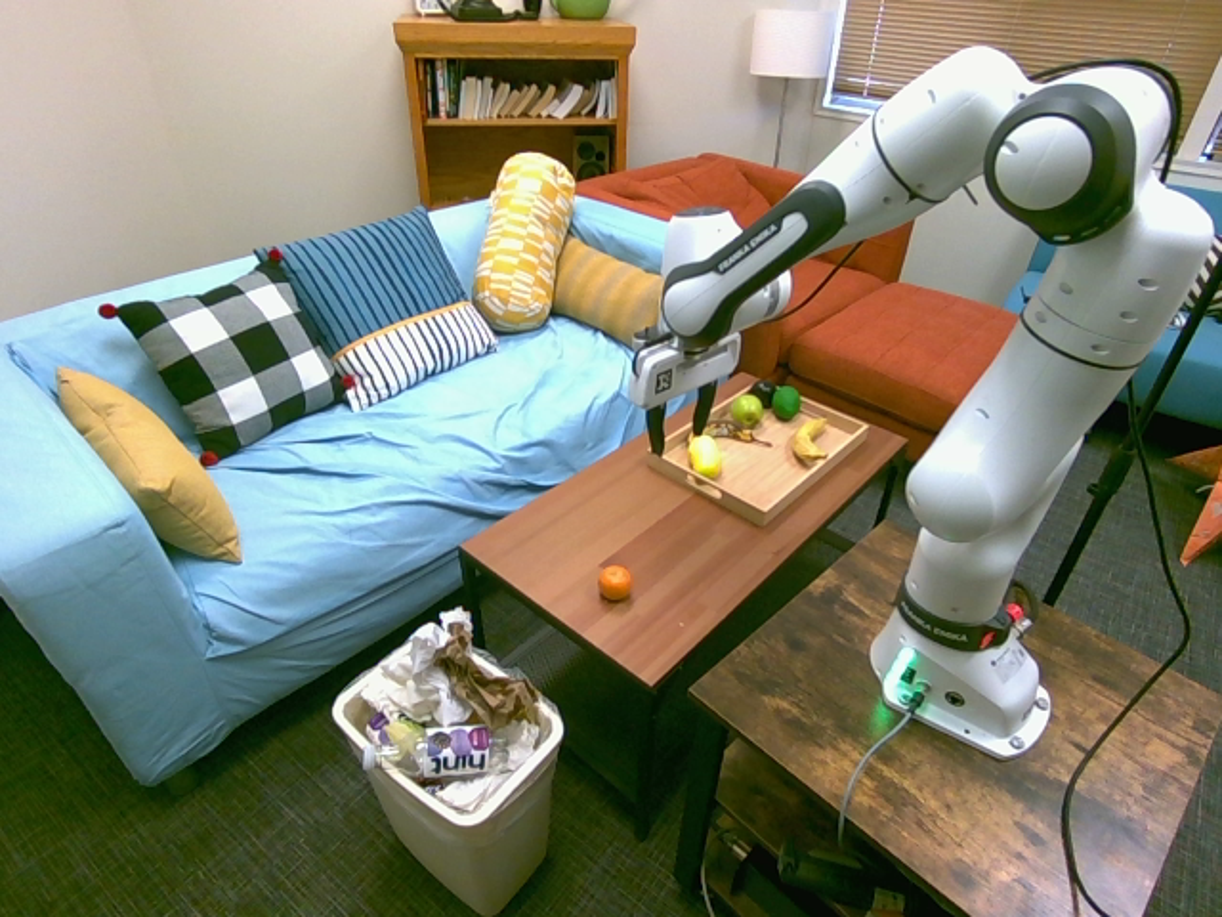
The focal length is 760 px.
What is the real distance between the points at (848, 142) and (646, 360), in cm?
37.0
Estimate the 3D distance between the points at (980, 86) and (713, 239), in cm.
35.4
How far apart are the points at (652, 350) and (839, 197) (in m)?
0.339
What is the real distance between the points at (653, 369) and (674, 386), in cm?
6.0
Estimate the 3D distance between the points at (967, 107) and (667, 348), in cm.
46.6
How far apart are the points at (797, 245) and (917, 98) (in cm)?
16.6
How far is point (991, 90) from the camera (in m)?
0.659
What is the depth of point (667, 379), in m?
1.049
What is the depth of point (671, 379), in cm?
105.5
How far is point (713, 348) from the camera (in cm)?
109.5
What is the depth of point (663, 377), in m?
1.042
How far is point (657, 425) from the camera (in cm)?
109.7
